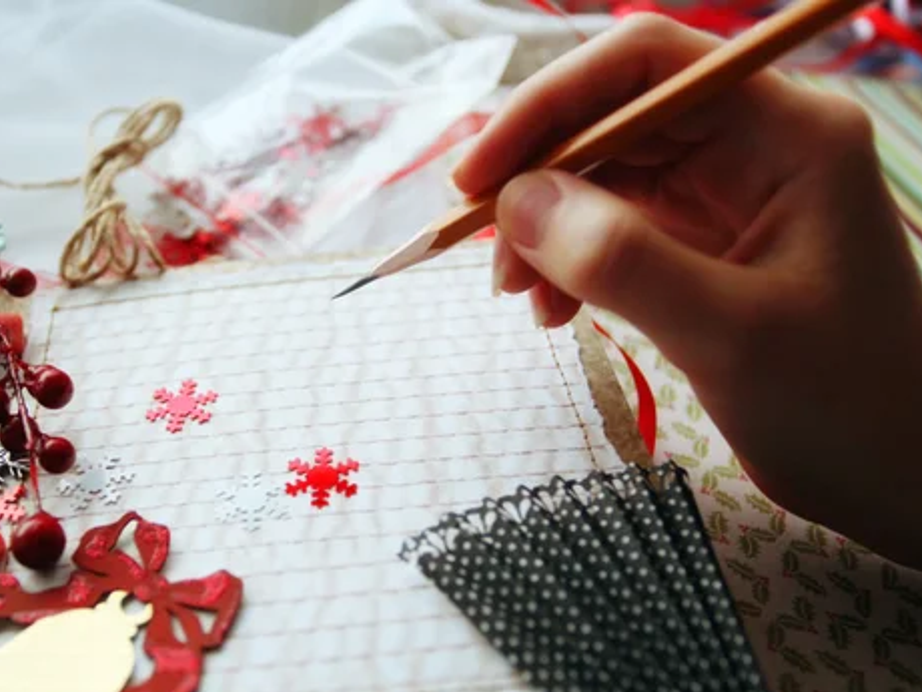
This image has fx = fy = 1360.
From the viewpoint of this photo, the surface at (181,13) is 15 inches away.
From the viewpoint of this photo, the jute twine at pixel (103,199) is 13 inches away.
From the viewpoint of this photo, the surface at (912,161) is 16 inches away.
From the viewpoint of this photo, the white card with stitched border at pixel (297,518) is 11 inches away.
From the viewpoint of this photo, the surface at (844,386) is 10 inches away.
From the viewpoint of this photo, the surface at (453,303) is 12 inches away.
